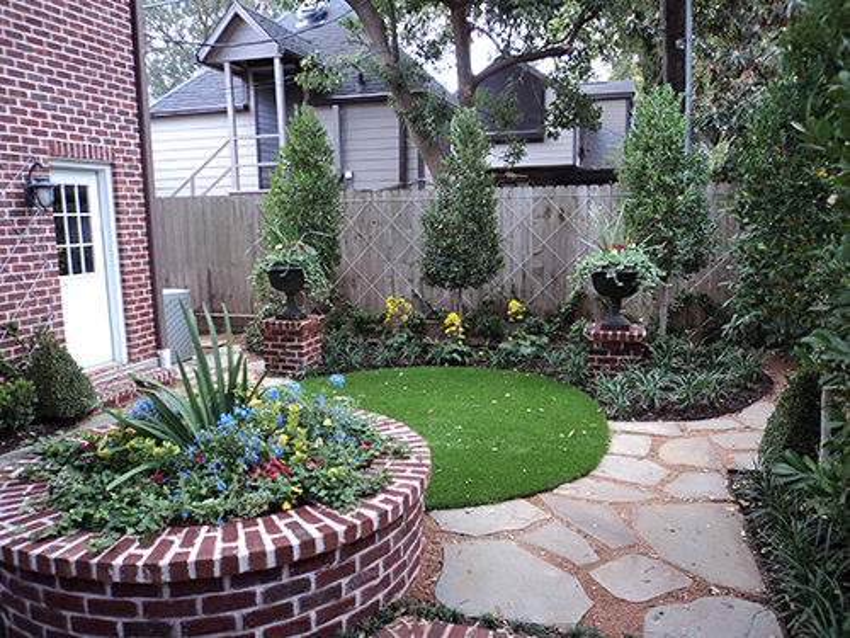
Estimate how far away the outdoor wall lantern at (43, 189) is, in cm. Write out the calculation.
Edge pixels: (39, 163), (39, 207)
True size ≈ 36.2 cm
Size in pixels = 207 - 163 = 44 px
Focal length ≈ 620 px
Distance = focal length · true size / size in pixels = 620 · 36.2 / 44 = 510.1 cm
